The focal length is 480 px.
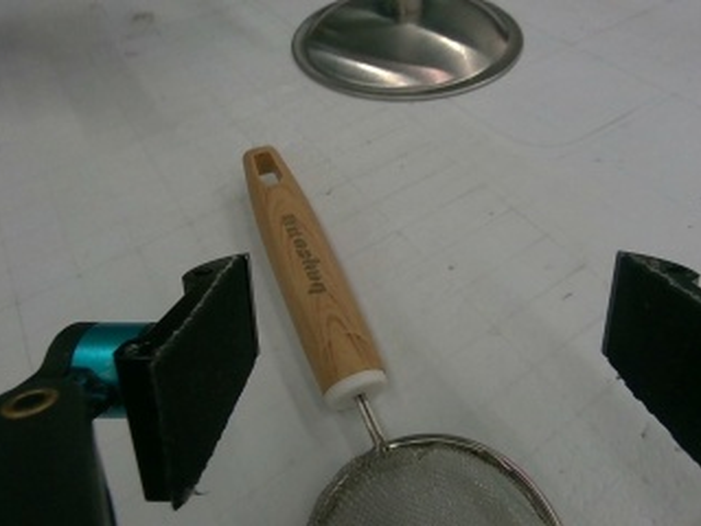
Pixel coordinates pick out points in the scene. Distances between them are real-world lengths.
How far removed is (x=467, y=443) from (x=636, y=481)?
1.94 inches

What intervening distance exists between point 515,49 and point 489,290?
18.4 cm

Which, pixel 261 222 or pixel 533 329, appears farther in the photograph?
pixel 261 222

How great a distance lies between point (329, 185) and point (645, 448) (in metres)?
0.161

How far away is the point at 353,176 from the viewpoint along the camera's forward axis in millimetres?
228

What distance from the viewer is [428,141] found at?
24.0 centimetres

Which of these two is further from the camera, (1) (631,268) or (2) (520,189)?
(2) (520,189)

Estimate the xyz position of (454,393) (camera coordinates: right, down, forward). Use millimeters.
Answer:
(34, 43, 155)

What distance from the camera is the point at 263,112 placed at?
0.878 ft

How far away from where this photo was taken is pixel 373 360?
0.150 meters

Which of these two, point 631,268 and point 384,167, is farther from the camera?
point 384,167

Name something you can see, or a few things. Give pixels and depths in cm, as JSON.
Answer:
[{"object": "sieve", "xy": [432, 483], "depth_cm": 13.7}]

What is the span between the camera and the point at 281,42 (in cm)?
31.9

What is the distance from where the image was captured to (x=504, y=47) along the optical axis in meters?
0.286

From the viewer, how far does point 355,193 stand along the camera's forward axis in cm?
22.0

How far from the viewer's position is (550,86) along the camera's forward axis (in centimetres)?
26.2

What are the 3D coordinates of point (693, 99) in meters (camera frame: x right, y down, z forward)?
(0.185, -0.088, 0.244)

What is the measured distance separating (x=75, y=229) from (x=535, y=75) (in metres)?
0.255
